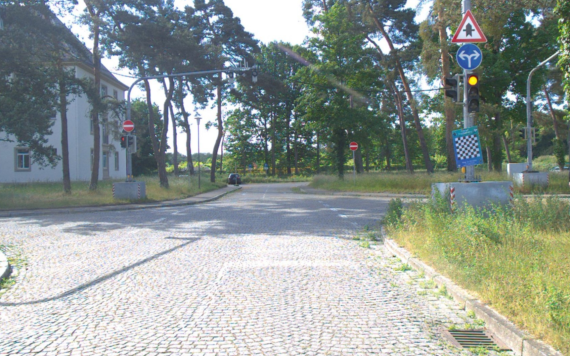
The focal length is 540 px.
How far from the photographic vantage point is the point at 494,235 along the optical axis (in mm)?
8547

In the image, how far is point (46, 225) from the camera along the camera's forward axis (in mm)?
17732

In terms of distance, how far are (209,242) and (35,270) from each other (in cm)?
351

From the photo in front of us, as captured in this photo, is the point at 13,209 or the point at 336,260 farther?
the point at 13,209

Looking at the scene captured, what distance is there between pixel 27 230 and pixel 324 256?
11240 millimetres

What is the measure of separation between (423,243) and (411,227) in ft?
1.54

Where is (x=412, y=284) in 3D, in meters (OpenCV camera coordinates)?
(1.81, 1.43, 7.67)

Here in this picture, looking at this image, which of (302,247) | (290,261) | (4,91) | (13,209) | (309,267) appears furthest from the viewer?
(4,91)

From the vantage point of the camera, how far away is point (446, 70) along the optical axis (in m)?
35.7

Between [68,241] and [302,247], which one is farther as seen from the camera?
[68,241]

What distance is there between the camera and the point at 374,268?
28.2ft

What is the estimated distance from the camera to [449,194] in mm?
12131

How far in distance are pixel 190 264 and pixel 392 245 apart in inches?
156

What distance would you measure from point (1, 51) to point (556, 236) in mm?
28099

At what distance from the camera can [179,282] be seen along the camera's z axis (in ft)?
25.2

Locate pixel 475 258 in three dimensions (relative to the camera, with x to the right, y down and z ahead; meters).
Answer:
(2.74, 1.10, 7.76)

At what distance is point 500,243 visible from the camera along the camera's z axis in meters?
8.20

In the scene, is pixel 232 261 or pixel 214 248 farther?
pixel 214 248

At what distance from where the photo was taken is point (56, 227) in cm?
1711

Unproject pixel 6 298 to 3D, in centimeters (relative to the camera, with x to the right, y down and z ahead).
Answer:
(-390, 161, 767)

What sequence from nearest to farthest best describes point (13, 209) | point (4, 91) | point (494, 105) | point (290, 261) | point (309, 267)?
point (309, 267) < point (290, 261) < point (13, 209) < point (4, 91) < point (494, 105)

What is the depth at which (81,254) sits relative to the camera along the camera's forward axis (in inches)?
452

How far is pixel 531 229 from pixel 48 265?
8.65 meters
